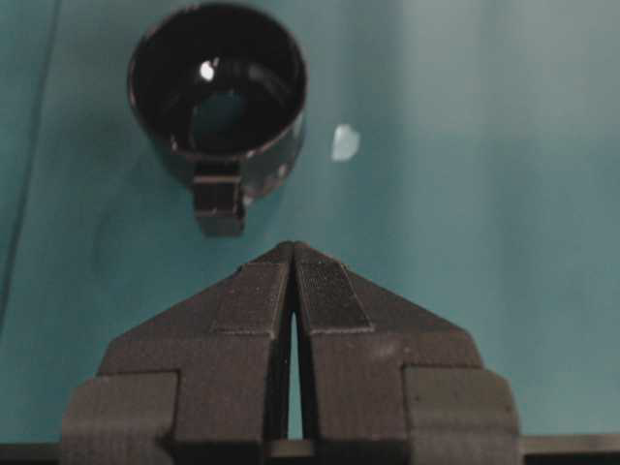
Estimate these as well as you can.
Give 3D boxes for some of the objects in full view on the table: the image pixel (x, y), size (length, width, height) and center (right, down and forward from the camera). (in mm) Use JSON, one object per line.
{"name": "black mug", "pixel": [219, 90], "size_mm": [89, 70, 62], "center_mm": [-33, -46, 274]}

